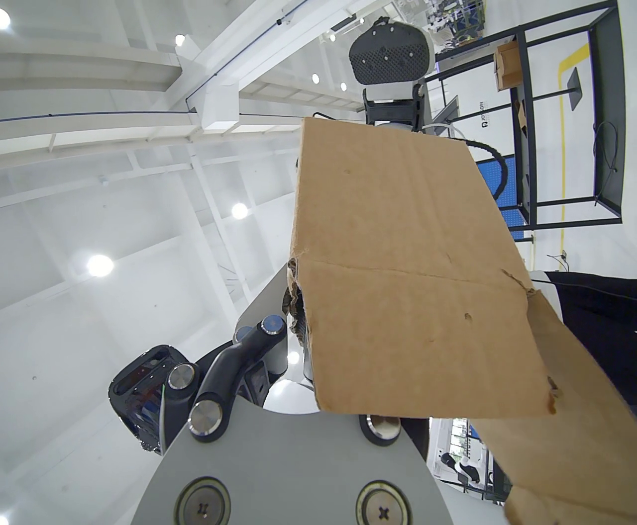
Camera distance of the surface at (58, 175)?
About 90.2 inches.
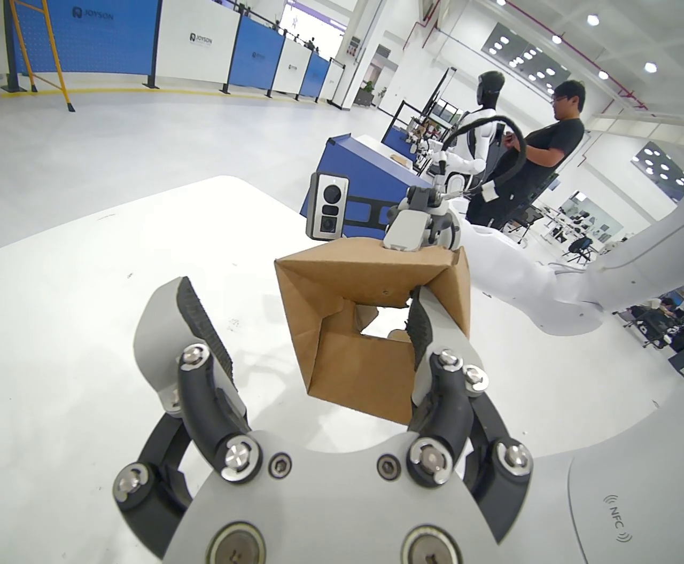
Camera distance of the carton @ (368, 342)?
About 6.7 inches.
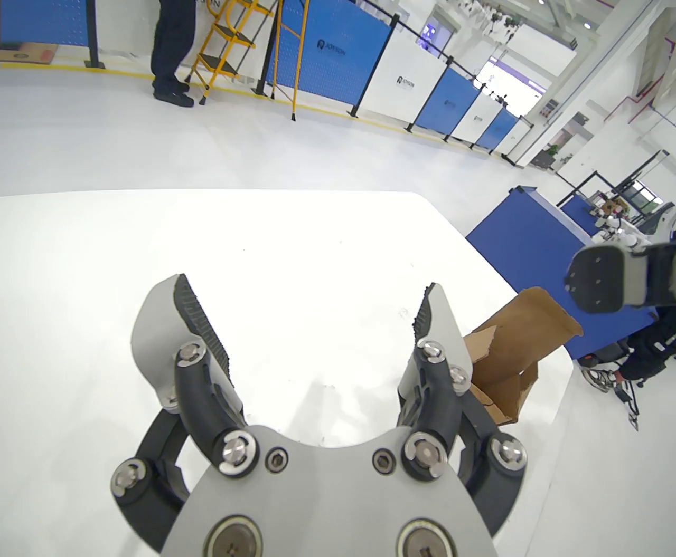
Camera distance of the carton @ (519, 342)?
About 11.8 inches.
